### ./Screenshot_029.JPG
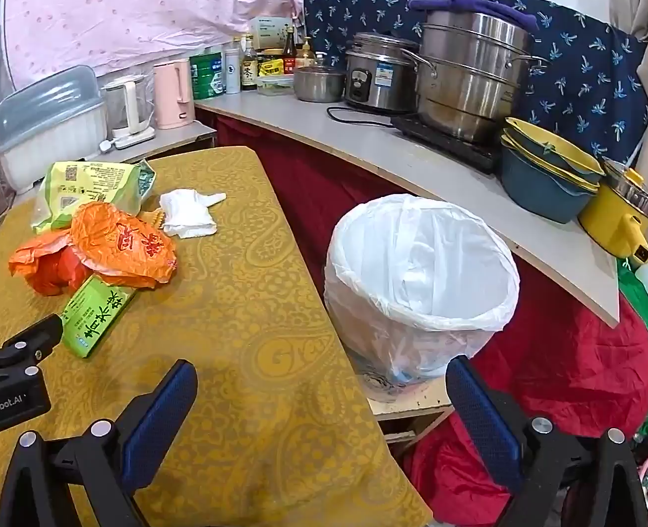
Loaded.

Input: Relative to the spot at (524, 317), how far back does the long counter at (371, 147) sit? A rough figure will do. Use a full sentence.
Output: The long counter at (371, 147) sits deeper in the scene than the spot at (524, 317), by 4 inches.
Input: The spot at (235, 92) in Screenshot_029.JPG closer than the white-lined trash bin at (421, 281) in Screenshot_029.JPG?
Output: No
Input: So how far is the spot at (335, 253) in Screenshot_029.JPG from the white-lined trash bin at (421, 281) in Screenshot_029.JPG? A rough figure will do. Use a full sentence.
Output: Between the spot at (335, 253) in Screenshot_029.JPG and the white-lined trash bin at (421, 281) in Screenshot_029.JPG, the distance is 9 inches.
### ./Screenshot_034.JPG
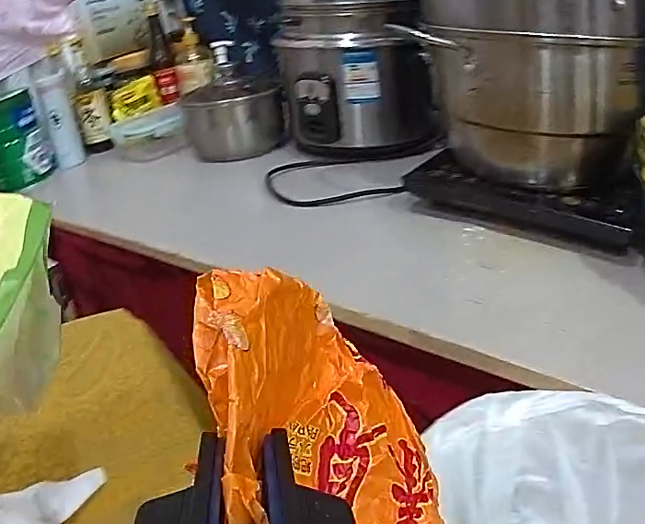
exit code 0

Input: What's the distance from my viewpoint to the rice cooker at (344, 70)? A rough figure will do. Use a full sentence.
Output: Looking through the camera, the rice cooker at (344, 70) is about 31 inches away.
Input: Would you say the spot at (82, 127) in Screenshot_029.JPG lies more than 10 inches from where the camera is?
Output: Yes
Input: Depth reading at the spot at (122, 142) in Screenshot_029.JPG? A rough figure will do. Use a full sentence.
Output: The estimated depth of the spot at (122, 142) in Screenshot_029.JPG from the camera is 29 inches.
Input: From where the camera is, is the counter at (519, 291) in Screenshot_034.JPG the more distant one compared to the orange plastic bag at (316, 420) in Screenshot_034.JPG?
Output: Yes
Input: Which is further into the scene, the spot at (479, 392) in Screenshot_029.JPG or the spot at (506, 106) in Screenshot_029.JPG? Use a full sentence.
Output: Of the spot at (479, 392) in Screenshot_029.JPG and the spot at (506, 106) in Screenshot_029.JPG, the camera is farther from the spot at (506, 106) in Screenshot_029.JPG.
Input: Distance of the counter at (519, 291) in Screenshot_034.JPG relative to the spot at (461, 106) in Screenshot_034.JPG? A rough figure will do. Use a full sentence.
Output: The real-world distance between the spot at (461, 106) in Screenshot_034.JPG and the counter at (519, 291) in Screenshot_034.JPG is approximately 8 inches.
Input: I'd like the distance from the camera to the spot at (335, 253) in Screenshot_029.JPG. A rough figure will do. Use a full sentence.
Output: The z-distance from the camera to the spot at (335, 253) in Screenshot_029.JPG is 14 inches.
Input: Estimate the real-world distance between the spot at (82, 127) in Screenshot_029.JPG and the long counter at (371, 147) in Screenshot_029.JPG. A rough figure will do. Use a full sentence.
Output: The long counter at (371, 147) in Screenshot_029.JPG lies at a distance from the spot at (82, 127) in Screenshot_029.JPG of about 32 inches.
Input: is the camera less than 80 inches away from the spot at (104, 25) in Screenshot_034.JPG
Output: Yes
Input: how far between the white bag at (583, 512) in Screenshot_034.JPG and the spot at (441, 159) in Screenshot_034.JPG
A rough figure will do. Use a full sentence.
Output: In the real scene, the white bag at (583, 512) in Screenshot_034.JPG and the spot at (441, 159) in Screenshot_034.JPG are separated by 18 inches, point to point.
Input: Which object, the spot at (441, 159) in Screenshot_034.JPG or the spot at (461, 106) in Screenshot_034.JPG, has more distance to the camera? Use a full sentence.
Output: Comparing how far the spot at (441, 159) in Screenshot_034.JPG and the spot at (461, 106) in Screenshot_034.JPG are from the camera, the farther is the spot at (441, 159) in Screenshot_034.JPG.
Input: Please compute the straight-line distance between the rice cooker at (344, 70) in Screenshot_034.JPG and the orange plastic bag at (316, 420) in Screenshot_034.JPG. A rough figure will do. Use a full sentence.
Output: The real-world distance between the rice cooker at (344, 70) in Screenshot_034.JPG and the orange plastic bag at (316, 420) in Screenshot_034.JPG is approximately 28 inches.
